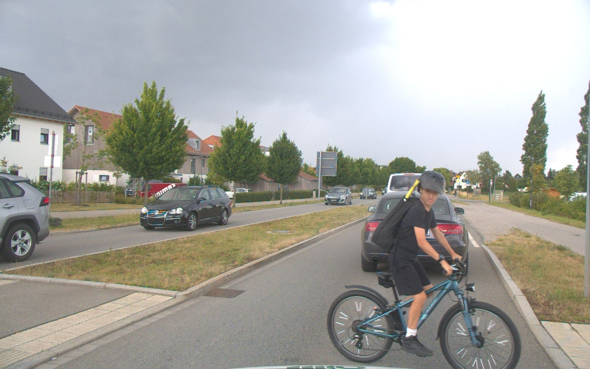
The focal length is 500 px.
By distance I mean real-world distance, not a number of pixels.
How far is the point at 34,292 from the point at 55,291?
27 cm

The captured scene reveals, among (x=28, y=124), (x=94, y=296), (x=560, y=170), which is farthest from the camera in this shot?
(x=560, y=170)

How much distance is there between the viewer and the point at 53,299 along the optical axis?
6.45 metres

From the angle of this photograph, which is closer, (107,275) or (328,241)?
(107,275)

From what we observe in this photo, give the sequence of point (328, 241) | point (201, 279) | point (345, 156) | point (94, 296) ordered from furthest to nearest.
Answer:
point (345, 156) > point (328, 241) > point (201, 279) > point (94, 296)

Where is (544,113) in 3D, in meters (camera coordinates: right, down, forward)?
(35.38, -9.36, 71.73)

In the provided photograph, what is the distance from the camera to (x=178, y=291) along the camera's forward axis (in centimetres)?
683

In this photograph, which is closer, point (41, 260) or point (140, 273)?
point (140, 273)

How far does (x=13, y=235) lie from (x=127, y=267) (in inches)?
98.8

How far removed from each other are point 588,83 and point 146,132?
67419 millimetres

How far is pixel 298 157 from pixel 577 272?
4225 centimetres

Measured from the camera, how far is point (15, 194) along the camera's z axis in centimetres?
949

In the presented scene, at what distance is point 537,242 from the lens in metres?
14.0

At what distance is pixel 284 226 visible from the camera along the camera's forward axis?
57.7 ft

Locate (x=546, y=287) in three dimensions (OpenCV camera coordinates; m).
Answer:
(3.52, 1.44, 7.07)

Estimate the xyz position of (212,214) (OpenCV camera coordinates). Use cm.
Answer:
(-313, 113, 1776)

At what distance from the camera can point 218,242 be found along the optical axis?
1220cm

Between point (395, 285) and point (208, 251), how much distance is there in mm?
7112

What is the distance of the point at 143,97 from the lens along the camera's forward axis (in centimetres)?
2776

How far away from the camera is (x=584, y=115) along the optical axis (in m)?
71.6

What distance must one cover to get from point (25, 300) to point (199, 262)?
10.8 ft

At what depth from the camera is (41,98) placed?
134 ft

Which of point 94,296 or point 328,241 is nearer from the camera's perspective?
point 94,296
